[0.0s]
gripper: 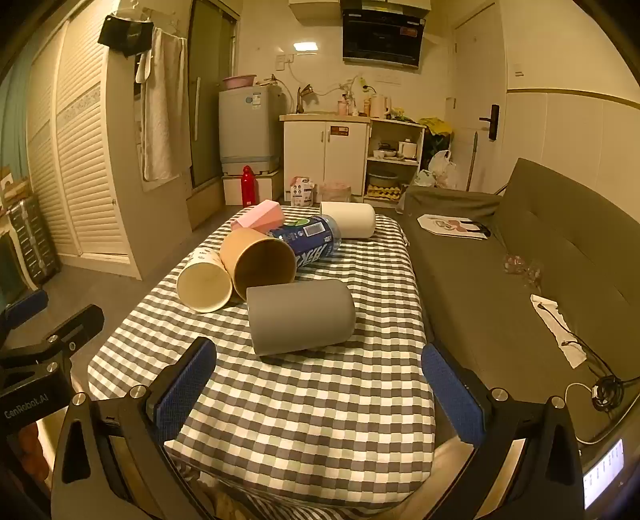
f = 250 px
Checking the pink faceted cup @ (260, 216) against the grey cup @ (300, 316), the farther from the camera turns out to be the pink faceted cup.
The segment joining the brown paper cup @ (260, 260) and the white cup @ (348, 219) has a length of 0.189 m.
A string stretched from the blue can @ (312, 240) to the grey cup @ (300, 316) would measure 0.166 m.
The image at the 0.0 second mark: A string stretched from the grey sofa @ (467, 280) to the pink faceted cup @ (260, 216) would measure 0.669 m.
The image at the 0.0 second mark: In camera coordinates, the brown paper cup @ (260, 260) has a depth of 0.336 m.
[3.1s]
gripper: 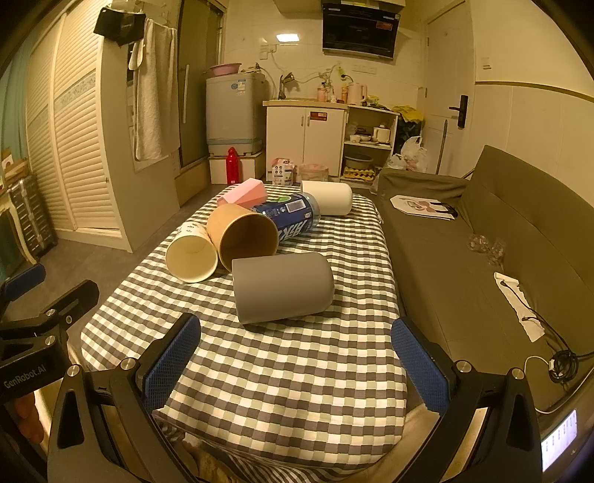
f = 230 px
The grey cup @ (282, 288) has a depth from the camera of 0.218 m.
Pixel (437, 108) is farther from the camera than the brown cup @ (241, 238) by 1.101 m.
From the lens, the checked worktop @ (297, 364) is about 0.204 m away.
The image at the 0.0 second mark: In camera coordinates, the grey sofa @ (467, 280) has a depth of 0.715 m.
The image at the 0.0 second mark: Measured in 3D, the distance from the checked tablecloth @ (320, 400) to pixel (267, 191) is 2.034 m.
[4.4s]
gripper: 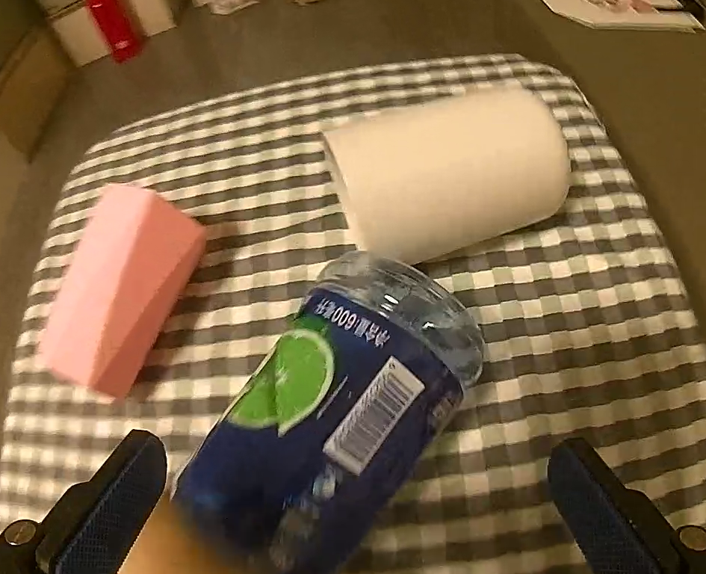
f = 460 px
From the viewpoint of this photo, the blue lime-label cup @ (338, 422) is 0.130 m away.
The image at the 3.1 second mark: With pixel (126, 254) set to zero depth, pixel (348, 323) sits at -0.877 m.
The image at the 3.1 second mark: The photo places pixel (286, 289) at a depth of 0.219 m.
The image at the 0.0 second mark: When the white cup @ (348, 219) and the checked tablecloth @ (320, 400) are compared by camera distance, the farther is the white cup.
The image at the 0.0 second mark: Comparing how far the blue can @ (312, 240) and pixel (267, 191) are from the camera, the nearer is the blue can @ (312, 240).
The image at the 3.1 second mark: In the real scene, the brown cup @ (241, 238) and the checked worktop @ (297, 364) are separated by 0.201 m, point to point.
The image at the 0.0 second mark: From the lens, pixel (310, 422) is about 0.183 m away.
